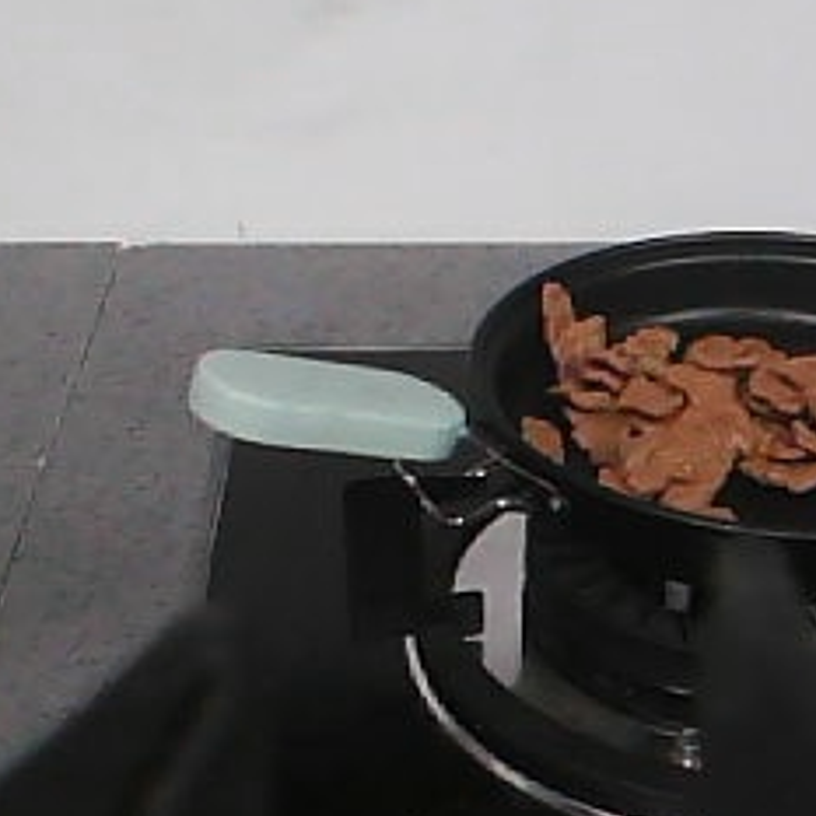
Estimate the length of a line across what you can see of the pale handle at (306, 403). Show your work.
Physical size: about 6.5 cm
Edges: (190, 389), (464, 423)
Size in the image = sqrt((464 - 190)^2 + (423 - 389)^2) = 276 px
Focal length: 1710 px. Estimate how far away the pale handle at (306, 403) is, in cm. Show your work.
Distance from the camera = focal length * physical size / size in the image = 1710 * 6.5 / 276 = 40.3 cm
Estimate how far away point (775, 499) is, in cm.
43.5
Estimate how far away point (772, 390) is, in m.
0.462
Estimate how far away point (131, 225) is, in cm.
71.7
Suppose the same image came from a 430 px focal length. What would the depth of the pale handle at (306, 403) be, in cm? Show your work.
Distance from the camera = focal length * physical size / size in the image = 430 * 6.5 / 276 = 10.1 cm
